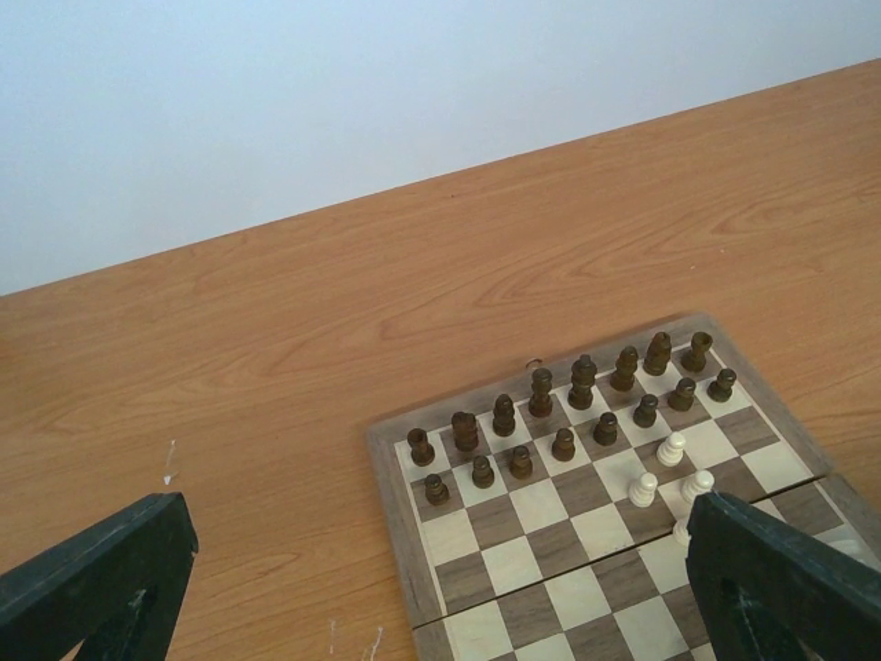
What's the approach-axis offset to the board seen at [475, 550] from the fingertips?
The remaining forward travel before the fingers are even with the board seen at [475, 550] is 179mm.
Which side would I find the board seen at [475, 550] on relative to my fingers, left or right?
To line up with the board seen at [475, 550], the gripper must shift right.
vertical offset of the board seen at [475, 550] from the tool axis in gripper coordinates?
The up/down offset of the board seen at [475, 550] from the tool axis, in the tool frame, is 196mm down.
